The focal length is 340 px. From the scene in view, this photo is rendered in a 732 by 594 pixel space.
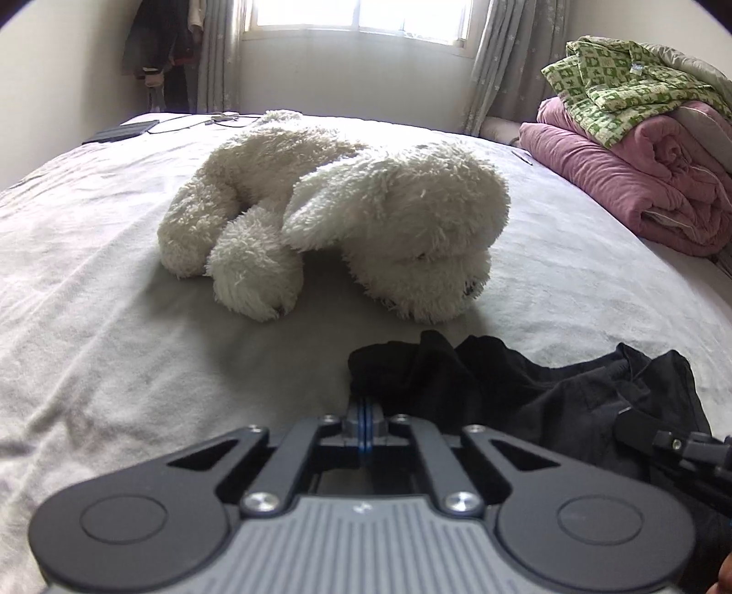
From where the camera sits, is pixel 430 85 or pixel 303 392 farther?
pixel 430 85

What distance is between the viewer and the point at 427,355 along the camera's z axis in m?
0.13

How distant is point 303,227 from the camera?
0.594 feet

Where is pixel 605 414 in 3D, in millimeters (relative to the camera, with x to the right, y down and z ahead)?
(99, 38, 109)

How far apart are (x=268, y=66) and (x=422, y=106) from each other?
3.278 feet

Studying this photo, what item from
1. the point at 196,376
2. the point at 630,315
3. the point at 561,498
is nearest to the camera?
the point at 561,498

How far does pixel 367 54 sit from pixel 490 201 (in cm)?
209.9

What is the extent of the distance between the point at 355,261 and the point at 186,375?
0.417 ft

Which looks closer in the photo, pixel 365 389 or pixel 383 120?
pixel 365 389

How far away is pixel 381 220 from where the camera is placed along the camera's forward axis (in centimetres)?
18.3

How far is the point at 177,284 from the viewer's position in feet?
0.76

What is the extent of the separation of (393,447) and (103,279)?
278 mm

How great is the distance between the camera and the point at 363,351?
14.8 centimetres

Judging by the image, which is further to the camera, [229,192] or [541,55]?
[541,55]

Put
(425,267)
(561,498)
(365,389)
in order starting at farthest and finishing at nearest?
(425,267) → (365,389) → (561,498)

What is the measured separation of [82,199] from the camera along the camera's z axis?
376 millimetres

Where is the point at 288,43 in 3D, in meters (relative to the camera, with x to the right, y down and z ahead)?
(-0.447, -1.714, 1.550)

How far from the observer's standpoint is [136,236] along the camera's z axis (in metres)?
0.28

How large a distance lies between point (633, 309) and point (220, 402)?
0.41 metres

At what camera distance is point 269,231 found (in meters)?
0.21

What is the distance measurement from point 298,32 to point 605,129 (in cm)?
190.4

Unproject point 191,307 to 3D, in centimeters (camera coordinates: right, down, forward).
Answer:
(-11.6, -1.0, 21.3)

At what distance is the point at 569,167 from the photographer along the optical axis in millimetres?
716
